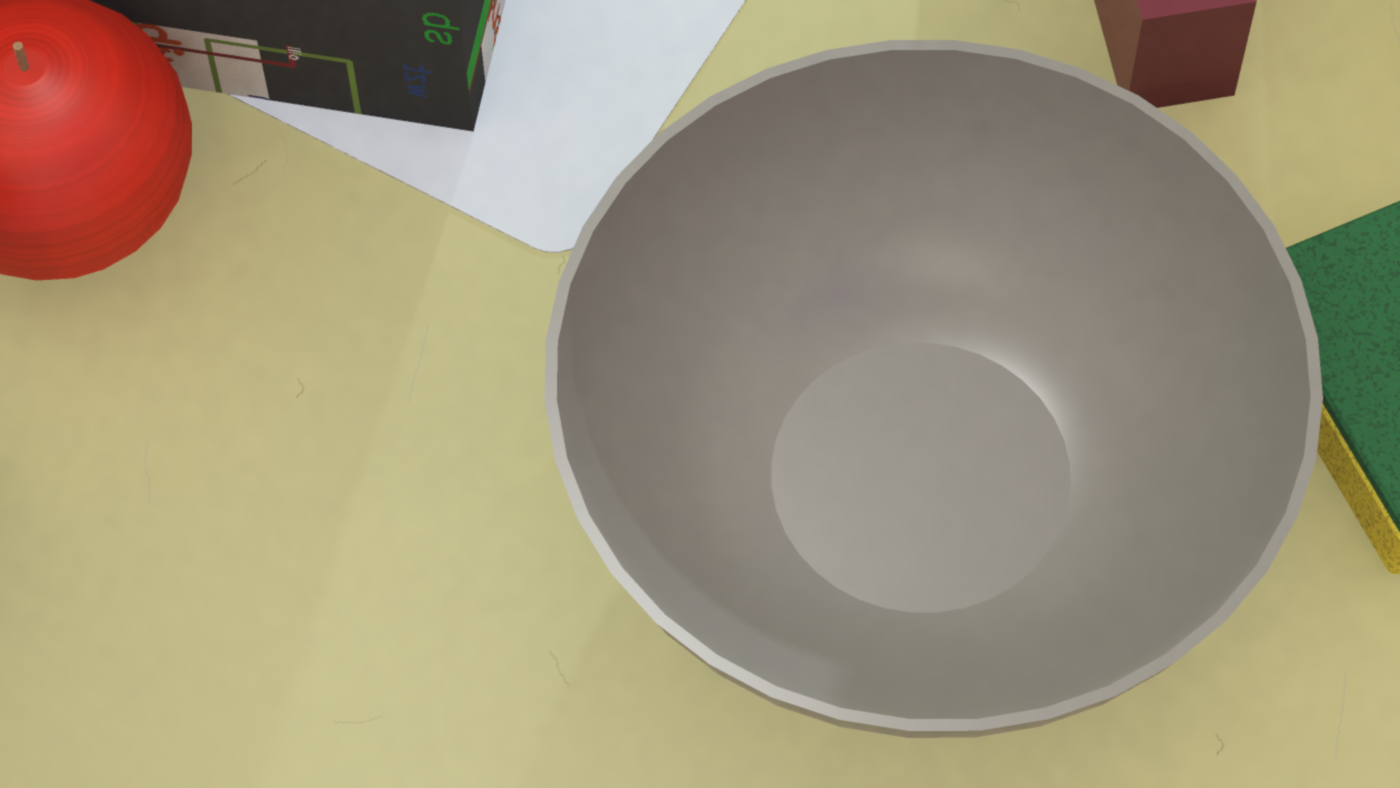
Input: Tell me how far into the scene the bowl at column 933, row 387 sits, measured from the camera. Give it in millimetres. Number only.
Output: 968
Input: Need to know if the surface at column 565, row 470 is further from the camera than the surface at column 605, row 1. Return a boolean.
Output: False
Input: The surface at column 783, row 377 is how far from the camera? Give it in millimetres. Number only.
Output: 968
